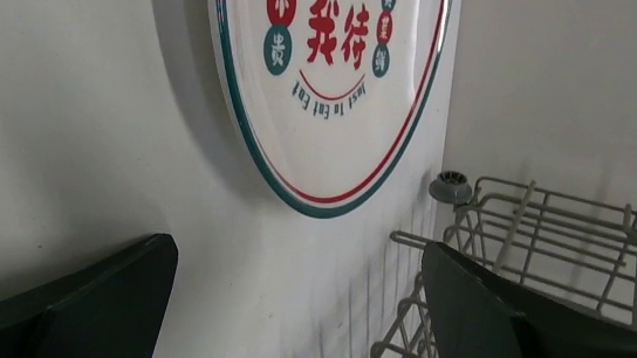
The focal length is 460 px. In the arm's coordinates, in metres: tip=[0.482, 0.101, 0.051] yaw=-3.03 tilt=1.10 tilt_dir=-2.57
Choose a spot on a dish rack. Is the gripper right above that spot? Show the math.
Dish rack: at (575, 249)
Spot straight below the gripper: (206, 218)
Offset right in the picture ≈ 0.308 m
Offset up in the picture ≈ -0.146 m
Picture right, in the arm's axes = (cos(yaw), sin(yaw)) = (cos(-3.03), sin(-3.03)) = (-0.994, -0.111)
Picture up, in the arm's axes = (-sin(yaw), cos(yaw)) = (0.111, -0.994)
Move = offset right · picture right + offset up · picture up = 0.308 · (-0.994, -0.111) + (-0.146) · (0.111, -0.994) = (-0.322, 0.111) m
New position = tip + move = (0.482, 0.101) + (-0.322, 0.111) = (0.160, 0.212) m
Distance to move = √((-0.322)² + 0.111²) = 0.341 m
Lined up (within 0.02 m)? 0.341 ≥ 0.02, so no
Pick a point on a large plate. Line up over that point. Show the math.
Large plate: at (330, 1)
Spot straight below the gripper: (206, 218)
Offset right in the picture ≈ 0.084 m
Offset up in the picture ≈ 0.067 m
Picture right, in the arm's axes = (cos(yaw), sin(yaw)) = (cos(-3.03), sin(-3.03)) = (-0.994, -0.111)
Picture up, in the arm's axes = (-sin(yaw), cos(yaw)) = (0.111, -0.994)
Move = offset right · picture right + offset up · picture up = 0.084 · (-0.994, -0.111) + 0.067 · (0.111, -0.994) = (-0.076, -0.076) m
New position = tip + move = (0.482, 0.101) + (-0.076, -0.076) = (0.406, 0.025) m
Distance to move = √((-0.076)² + (-0.076)²) = 0.107 m
Already lined up (within 0.02 m)? 0.107 ≥ 0.02, so no
